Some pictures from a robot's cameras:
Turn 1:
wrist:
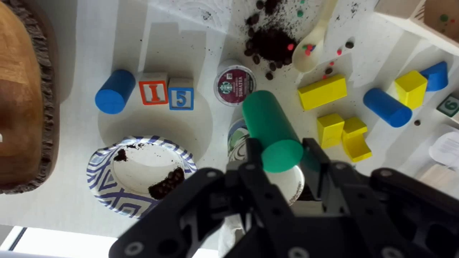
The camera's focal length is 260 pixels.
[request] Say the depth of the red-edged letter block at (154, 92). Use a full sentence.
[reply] The camera's distance to the red-edged letter block at (154, 92) comes out to 30.1 cm.
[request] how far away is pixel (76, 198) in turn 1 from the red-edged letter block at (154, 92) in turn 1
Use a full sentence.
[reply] Taking depth into account, the red-edged letter block at (154, 92) in turn 1 and pixel (76, 198) in turn 1 are 23.9 cm apart.
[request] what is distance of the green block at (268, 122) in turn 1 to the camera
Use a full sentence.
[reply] The camera depth at the green block at (268, 122) in turn 1 is 16.9 cm.
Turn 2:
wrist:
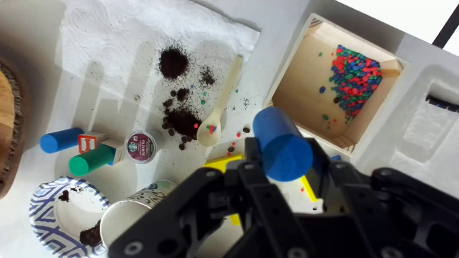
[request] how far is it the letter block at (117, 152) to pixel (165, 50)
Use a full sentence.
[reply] A straight line from the letter block at (117, 152) to pixel (165, 50) would be 17.5 cm long.
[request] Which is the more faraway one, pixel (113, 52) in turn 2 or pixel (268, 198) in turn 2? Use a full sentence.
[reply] Comparing how far pixel (113, 52) in turn 2 and pixel (268, 198) in turn 2 are from the camera, the farther is pixel (113, 52) in turn 2.
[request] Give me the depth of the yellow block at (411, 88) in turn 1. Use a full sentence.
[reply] From where the picture was taken, the yellow block at (411, 88) in turn 1 is about 35.2 cm away.
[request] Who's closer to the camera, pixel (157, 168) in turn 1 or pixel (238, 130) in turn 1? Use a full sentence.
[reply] Between pixel (157, 168) in turn 1 and pixel (238, 130) in turn 1, the one more in the foreground is pixel (238, 130) in turn 1.
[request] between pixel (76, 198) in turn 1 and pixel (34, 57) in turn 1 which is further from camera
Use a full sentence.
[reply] When pixel (76, 198) in turn 1 and pixel (34, 57) in turn 1 are compared by camera distance, the farther is pixel (76, 198) in turn 1.
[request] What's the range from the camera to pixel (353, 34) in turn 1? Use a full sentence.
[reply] Relative to the camera, pixel (353, 34) in turn 1 sits at a depth of 32.5 cm.
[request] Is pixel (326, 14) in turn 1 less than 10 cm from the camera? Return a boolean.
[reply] False
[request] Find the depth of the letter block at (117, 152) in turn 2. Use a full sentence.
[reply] The letter block at (117, 152) in turn 2 appears at a camera distance of 41.5 cm.
